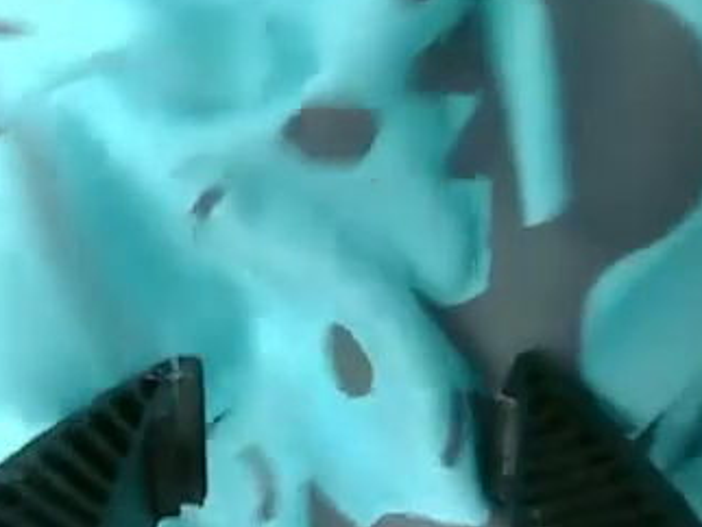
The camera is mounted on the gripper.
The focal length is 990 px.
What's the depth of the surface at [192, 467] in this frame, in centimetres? Roughly 12.1 centimetres.
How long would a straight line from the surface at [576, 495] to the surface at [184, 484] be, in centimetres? It comes to 4.6 centimetres.
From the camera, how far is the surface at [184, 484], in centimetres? It's 12.0 centimetres away.
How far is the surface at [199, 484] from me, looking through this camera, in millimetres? Estimated at 122 millimetres.
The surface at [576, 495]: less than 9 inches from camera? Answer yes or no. Yes
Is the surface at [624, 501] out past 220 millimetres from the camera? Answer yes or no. No
